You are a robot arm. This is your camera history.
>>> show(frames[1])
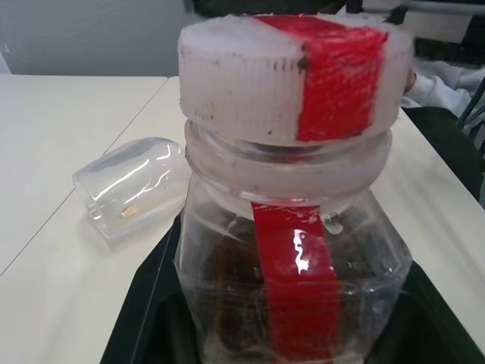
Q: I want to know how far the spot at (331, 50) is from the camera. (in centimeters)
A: It's 6.0 cm away.
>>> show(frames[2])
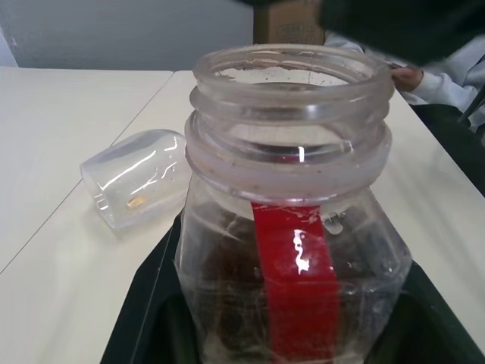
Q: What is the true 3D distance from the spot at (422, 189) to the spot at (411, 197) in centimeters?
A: Best guess: 2.1 cm.
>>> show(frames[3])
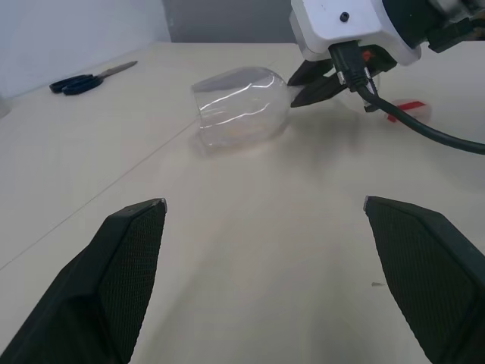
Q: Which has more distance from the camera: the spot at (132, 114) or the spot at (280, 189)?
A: It would be the spot at (132, 114).
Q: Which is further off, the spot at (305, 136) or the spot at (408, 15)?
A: The spot at (305, 136) is deeper.
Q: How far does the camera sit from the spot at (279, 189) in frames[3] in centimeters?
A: Its depth is about 24.1 cm.
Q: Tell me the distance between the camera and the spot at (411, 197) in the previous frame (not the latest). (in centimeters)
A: The spot at (411, 197) in the previous frame (not the latest) sits about 28.1 cm away.
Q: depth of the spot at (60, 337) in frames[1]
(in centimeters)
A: It's 18.8 cm away.
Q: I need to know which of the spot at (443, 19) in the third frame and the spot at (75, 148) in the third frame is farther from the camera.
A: The spot at (75, 148) in the third frame is further away.
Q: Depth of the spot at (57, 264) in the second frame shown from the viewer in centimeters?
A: Maybe 23.0 cm.
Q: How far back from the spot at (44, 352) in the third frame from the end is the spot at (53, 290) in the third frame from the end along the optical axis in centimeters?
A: 3.5 cm farther.
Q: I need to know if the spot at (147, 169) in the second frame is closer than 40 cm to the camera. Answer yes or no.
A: yes
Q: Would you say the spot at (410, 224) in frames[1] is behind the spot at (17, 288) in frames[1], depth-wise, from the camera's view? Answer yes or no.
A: yes
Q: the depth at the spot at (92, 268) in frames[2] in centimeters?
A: It's about 22.6 cm away.
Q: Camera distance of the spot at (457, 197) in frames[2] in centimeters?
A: Close to 28.2 cm.
